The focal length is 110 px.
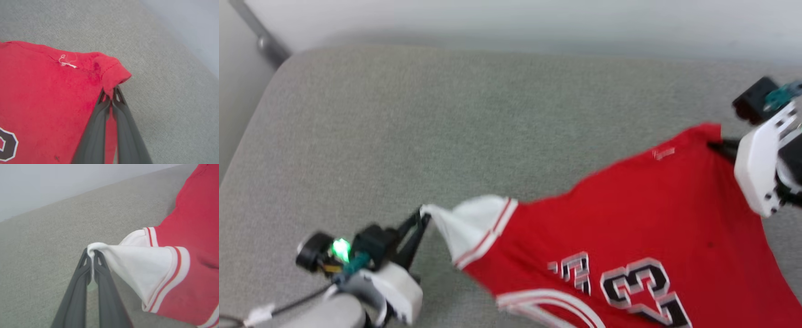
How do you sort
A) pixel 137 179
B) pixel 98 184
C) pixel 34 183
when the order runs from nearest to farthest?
pixel 137 179
pixel 34 183
pixel 98 184

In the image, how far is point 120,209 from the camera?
0.285 meters

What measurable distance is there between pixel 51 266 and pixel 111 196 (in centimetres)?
25.5

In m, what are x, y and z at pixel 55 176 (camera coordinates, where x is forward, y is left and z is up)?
(0.448, 0.233, 0.303)

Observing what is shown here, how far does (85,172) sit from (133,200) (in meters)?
0.328

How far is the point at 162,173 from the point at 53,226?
1.377 ft

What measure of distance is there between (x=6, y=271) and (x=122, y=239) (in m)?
0.243

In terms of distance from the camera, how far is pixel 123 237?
0.744 ft

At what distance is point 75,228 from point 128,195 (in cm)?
18.3

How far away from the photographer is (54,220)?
0.288 m

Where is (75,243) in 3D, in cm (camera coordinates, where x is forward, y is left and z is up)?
(22.9, 7.2, 0.5)

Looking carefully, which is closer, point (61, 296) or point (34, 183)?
point (61, 296)

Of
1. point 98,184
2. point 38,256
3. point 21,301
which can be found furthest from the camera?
point 98,184

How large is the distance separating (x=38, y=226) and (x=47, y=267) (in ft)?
0.473

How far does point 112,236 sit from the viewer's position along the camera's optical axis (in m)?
0.231

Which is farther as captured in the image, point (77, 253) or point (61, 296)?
point (77, 253)

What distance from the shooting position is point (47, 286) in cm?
17.9

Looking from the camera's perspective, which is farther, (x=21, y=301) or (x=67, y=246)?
(x=67, y=246)

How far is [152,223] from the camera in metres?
0.244

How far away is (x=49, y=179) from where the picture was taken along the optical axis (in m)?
0.446

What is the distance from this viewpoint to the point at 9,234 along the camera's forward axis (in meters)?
0.276

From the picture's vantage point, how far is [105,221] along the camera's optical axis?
0.262 m

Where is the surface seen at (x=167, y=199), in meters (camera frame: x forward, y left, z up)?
(0.293, -0.149, 0.119)
